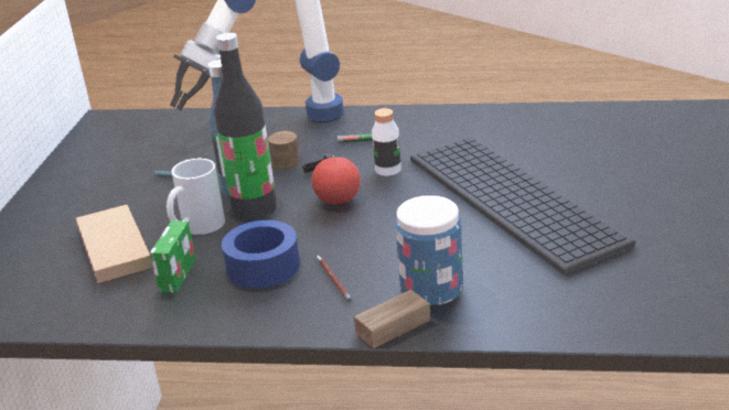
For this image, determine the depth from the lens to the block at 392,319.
approx. 1.30 m
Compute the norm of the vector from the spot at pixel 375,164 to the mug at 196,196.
approx. 0.33 m
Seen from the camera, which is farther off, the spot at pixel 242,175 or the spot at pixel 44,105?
the spot at pixel 44,105
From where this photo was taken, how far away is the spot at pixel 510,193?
approx. 1.58 m
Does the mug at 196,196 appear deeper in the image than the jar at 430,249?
yes
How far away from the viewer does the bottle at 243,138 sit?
approx. 1.53 m
